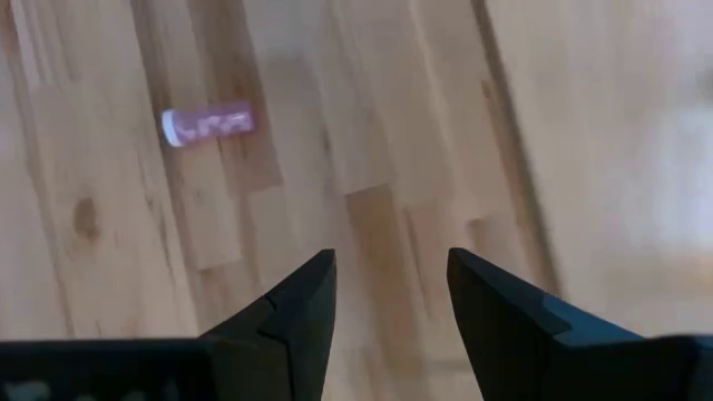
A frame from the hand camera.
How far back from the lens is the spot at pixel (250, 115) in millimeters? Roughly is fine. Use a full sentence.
The spot at pixel (250, 115) lies at roughly 283 millimetres from the camera.
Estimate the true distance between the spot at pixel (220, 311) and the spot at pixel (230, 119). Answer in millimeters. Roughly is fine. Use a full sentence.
A string stretched from the spot at pixel (220, 311) to the spot at pixel (230, 119) would measure 149 millimetres.
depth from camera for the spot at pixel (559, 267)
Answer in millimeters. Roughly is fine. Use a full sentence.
The distance from the camera to the spot at pixel (559, 267) is 299 millimetres.
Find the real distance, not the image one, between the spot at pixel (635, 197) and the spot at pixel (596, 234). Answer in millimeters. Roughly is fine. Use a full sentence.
Going straight from the spot at pixel (635, 197) to the spot at pixel (596, 234) covers 48 millimetres.
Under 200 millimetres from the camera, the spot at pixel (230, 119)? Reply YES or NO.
NO
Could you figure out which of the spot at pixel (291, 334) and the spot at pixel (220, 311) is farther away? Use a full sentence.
Out of the spot at pixel (291, 334) and the spot at pixel (220, 311), the one further from the camera is the spot at pixel (220, 311).
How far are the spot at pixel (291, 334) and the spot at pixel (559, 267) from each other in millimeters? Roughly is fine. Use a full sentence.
The real-world distance between the spot at pixel (291, 334) and the spot at pixel (559, 267) is approximately 297 millimetres.
